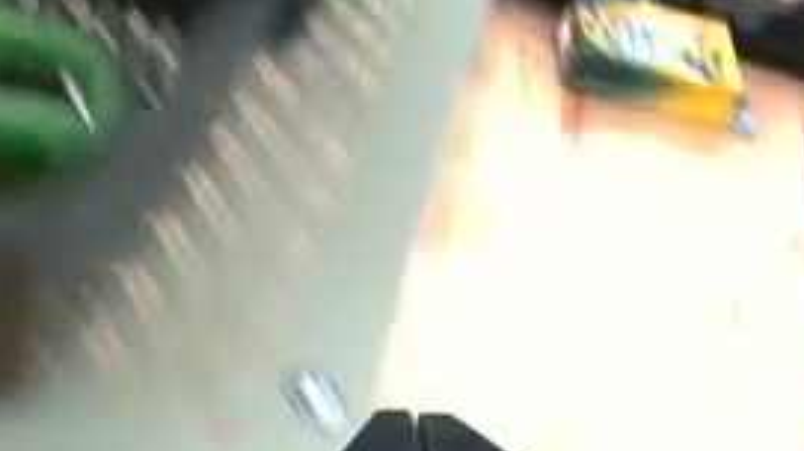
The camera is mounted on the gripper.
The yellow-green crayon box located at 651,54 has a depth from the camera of 54.0 centimeters.
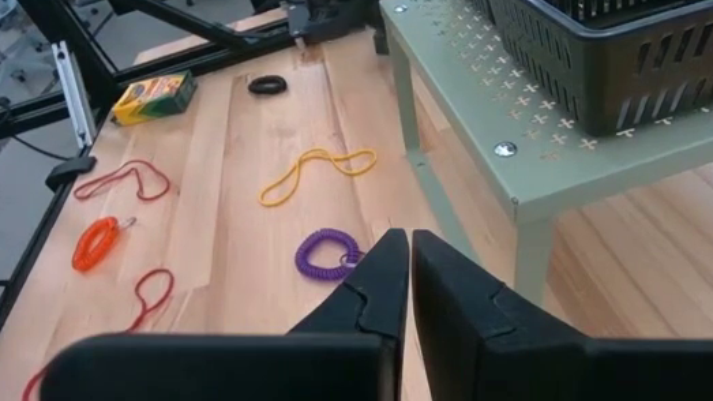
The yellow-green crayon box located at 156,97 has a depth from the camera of 59.6 centimeters.
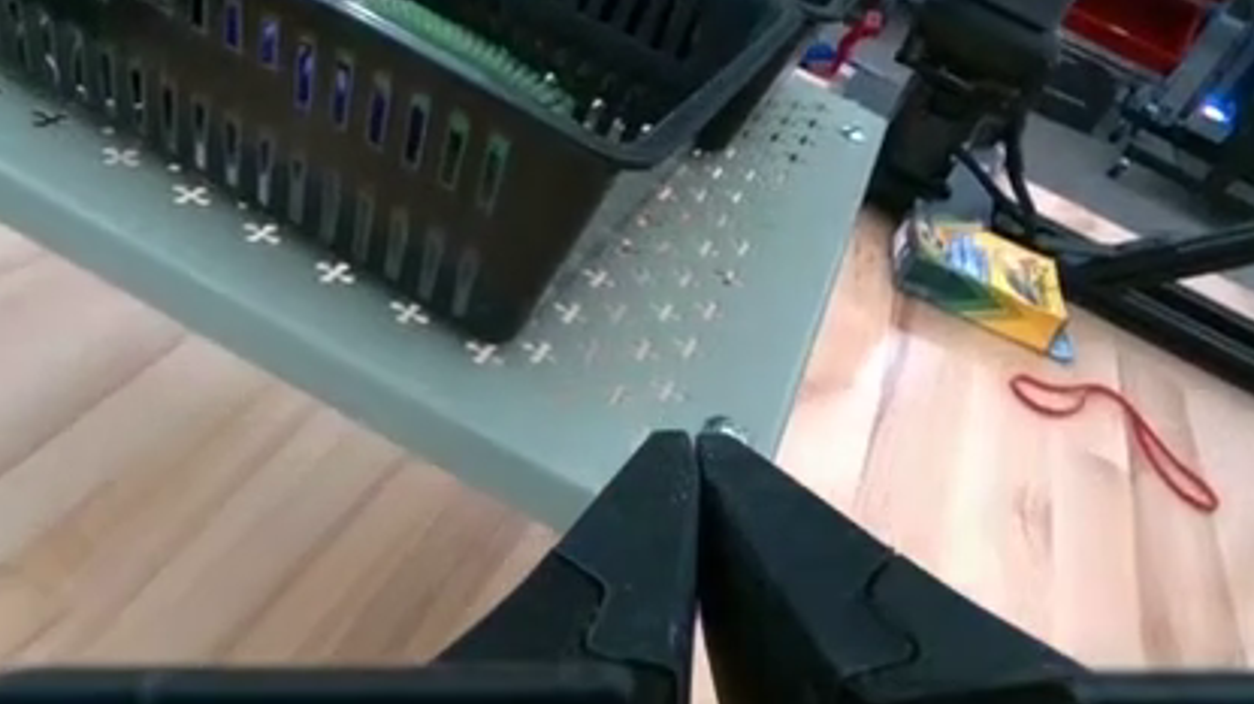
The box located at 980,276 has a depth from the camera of 57.3 centimeters.
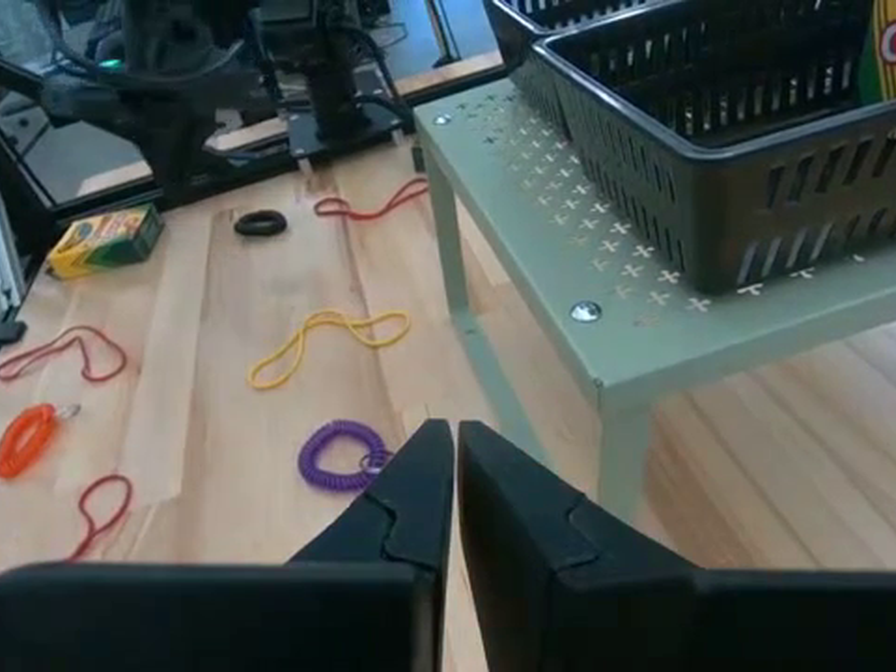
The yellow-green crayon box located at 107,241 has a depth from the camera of 59.8 centimeters.
